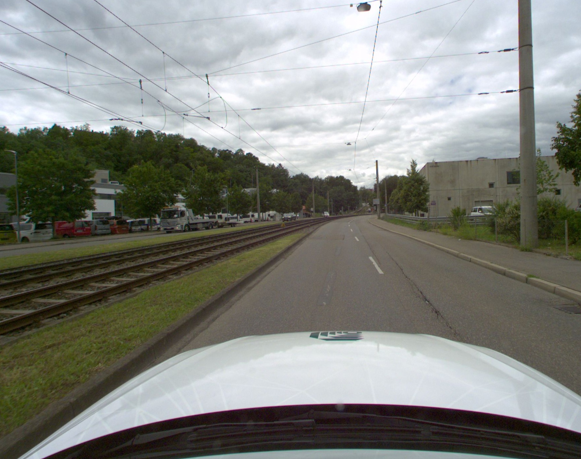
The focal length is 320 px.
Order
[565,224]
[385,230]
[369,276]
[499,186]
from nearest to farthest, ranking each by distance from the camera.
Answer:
[369,276] → [565,224] → [385,230] → [499,186]

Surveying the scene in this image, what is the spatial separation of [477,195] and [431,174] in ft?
20.5

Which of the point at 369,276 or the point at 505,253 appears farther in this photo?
the point at 505,253

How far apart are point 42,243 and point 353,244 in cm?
2406

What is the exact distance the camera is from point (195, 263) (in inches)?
402

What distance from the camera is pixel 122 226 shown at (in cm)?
3880

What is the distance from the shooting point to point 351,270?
826 cm

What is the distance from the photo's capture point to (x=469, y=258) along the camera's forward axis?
9.42 metres

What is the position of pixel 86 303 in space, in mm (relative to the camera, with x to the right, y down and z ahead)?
(-3493, 1257, 6203)

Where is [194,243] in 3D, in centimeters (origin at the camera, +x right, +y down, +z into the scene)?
(-549, 75, 1974)

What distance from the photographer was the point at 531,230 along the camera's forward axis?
1103 cm

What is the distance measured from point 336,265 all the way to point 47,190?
27859mm

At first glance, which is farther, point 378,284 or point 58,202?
point 58,202

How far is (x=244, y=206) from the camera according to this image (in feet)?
203

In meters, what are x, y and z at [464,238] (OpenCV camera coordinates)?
(8.43, 0.45, 14.43)

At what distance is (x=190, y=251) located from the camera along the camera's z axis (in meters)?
14.8

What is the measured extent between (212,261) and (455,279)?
24.6 ft

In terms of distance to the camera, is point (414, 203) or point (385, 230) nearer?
point (385, 230)

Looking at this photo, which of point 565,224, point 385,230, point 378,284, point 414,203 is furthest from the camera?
point 414,203

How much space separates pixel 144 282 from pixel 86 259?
592 cm

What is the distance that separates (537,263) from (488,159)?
36162mm

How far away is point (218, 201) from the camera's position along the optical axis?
49866 mm

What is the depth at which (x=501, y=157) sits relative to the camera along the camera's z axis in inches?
1441
